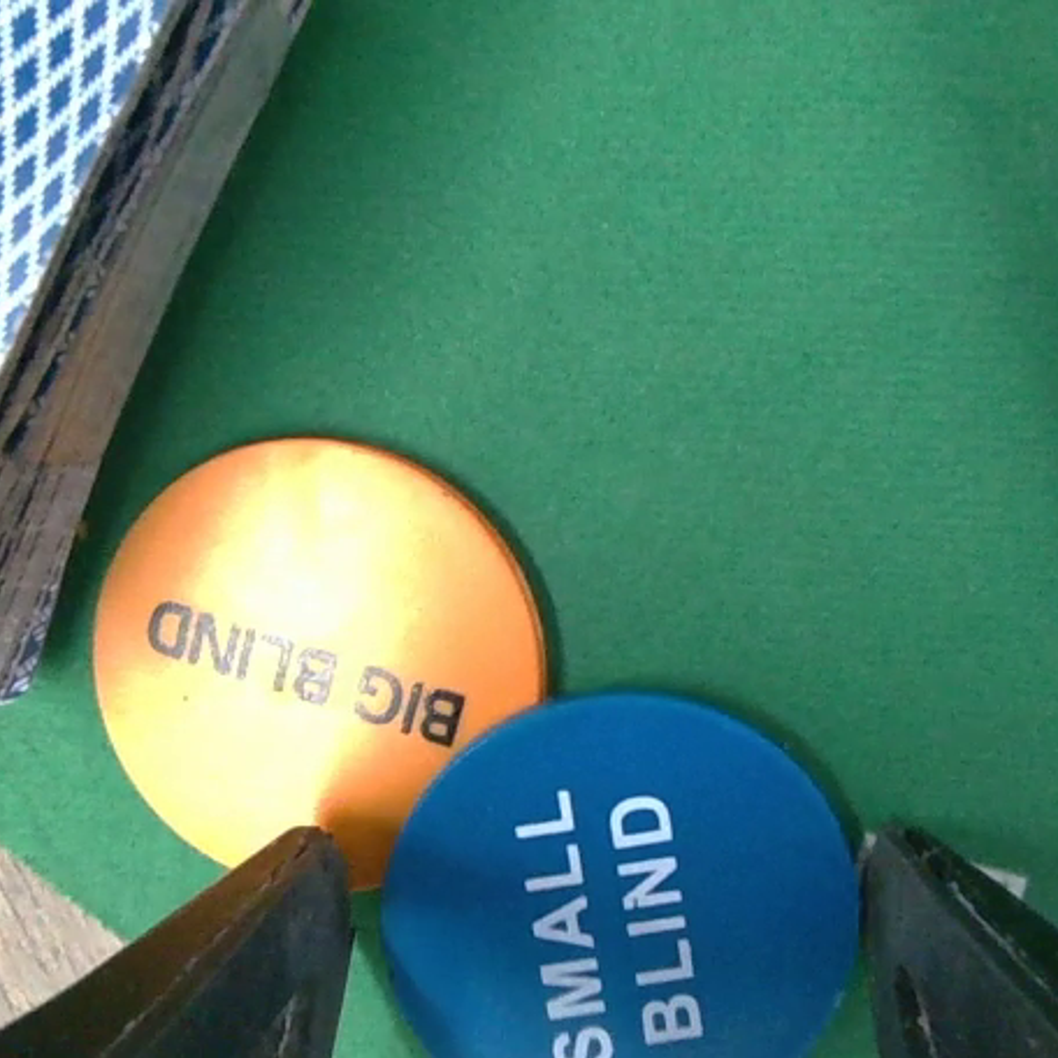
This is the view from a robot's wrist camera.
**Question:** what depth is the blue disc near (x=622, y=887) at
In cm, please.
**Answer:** ~9.0 cm

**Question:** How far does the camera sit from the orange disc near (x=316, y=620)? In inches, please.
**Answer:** ~3.7 in

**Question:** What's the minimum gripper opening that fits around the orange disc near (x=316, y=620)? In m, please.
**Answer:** ~0.040 m

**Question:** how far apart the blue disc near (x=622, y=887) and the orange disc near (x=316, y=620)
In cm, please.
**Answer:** ~4.1 cm

